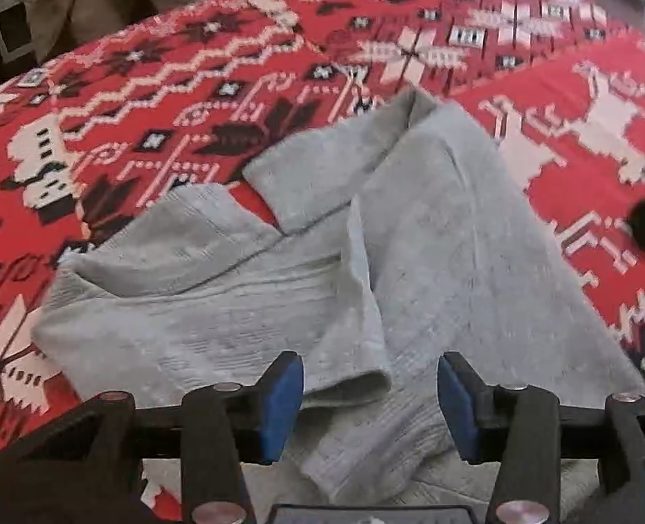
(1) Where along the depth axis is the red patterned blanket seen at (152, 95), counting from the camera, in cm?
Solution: The depth is 40.0 centimetres.
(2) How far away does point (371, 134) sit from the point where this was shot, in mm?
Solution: 331 millimetres.
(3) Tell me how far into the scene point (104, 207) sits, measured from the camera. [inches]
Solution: Close to 12.7 inches.
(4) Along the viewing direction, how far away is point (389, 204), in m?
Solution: Its depth is about 0.270 metres.
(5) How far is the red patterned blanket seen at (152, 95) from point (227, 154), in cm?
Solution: I get 11.6 centimetres.
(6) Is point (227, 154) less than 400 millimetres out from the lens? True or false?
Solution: true
